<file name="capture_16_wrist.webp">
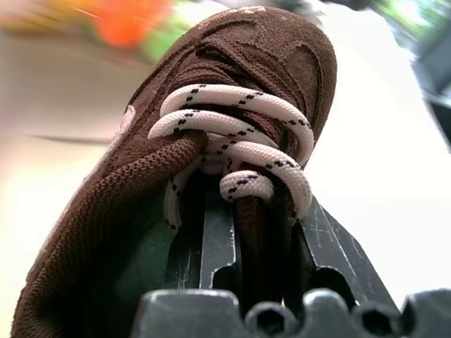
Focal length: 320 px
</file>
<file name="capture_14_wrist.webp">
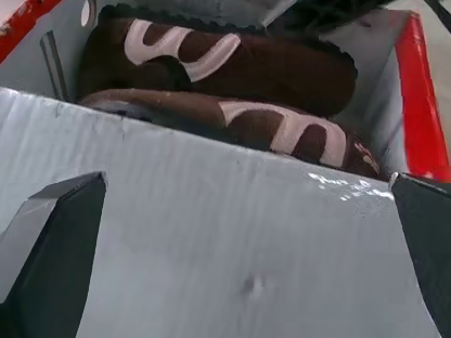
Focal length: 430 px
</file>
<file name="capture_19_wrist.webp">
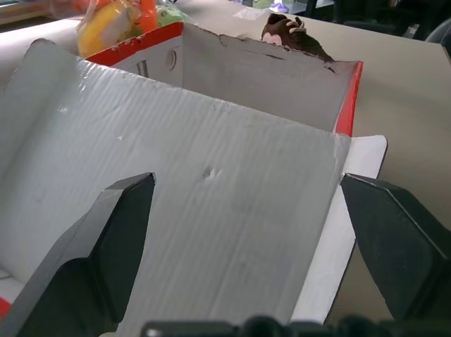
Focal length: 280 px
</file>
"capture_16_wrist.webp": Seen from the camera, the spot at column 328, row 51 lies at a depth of 9.6 cm.
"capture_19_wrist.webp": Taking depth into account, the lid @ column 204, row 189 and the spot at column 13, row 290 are 10.3 cm apart.
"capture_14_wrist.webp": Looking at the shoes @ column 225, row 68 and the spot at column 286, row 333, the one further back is the shoes @ column 225, row 68.
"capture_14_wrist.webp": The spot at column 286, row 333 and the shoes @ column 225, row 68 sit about 12.5 cm from each other.
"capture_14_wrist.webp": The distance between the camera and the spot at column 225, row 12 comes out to 23.4 cm.
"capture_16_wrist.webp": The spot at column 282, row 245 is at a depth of 6.7 cm.
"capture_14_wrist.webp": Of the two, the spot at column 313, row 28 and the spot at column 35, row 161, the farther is the spot at column 313, row 28.
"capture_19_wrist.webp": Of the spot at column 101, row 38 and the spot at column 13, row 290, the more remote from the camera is the spot at column 101, row 38.
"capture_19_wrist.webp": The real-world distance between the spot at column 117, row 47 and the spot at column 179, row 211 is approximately 13.0 cm.
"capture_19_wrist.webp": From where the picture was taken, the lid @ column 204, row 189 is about 13.7 cm away.
